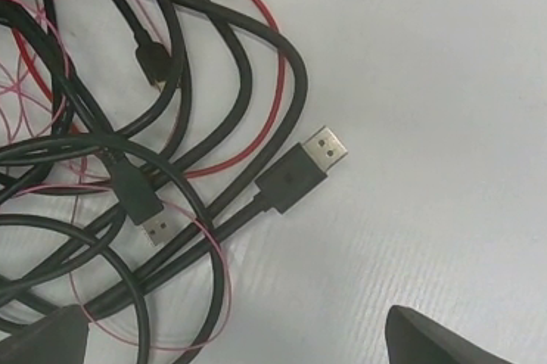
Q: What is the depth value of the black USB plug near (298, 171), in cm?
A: 25.1 centimetres
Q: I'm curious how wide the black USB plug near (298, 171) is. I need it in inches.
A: 0.7 inches
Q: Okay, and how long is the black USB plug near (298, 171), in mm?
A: 41 millimetres
